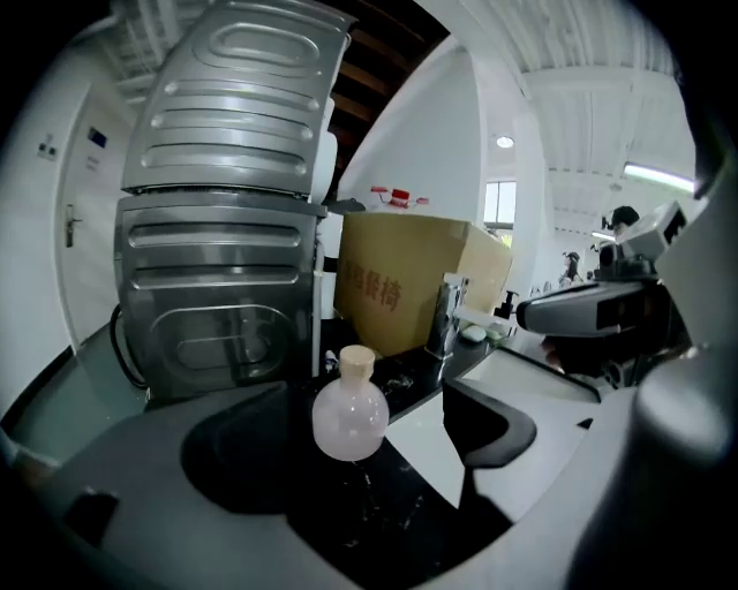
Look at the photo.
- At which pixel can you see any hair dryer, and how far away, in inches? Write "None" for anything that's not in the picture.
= None
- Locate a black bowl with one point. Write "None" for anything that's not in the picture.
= None
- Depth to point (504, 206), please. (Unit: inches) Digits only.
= 106.0
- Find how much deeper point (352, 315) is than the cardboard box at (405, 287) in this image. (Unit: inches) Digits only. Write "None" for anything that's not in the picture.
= 9.5
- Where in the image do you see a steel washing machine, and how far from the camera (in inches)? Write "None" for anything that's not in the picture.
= (219, 232), 11.5 inches
